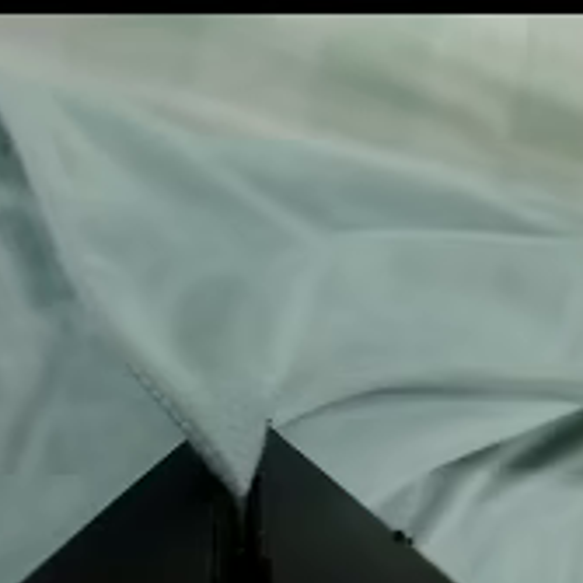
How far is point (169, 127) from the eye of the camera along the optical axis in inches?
9.65

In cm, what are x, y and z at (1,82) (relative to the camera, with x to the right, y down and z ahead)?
(-7.7, -5.6, 22.2)

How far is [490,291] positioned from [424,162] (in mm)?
53

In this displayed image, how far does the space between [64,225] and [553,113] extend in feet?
0.599

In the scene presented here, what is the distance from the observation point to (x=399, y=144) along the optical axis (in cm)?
28.3

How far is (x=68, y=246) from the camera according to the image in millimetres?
232

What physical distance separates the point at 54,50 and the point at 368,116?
10.2cm

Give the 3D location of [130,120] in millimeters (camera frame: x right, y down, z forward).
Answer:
(-46, -49, 240)

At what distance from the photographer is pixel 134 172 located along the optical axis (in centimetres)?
24.2

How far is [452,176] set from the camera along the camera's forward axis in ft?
0.956

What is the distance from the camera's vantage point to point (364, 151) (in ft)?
0.905

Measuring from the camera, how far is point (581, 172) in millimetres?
320

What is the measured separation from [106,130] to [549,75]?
165 millimetres

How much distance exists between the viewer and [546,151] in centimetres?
31.2

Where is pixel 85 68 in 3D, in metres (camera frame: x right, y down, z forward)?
(-0.057, -0.062, 0.233)

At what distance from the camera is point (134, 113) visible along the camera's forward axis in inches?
9.46

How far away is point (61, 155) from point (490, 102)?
0.497 feet

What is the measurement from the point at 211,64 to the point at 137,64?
0.074ft

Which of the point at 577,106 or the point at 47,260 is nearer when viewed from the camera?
the point at 47,260
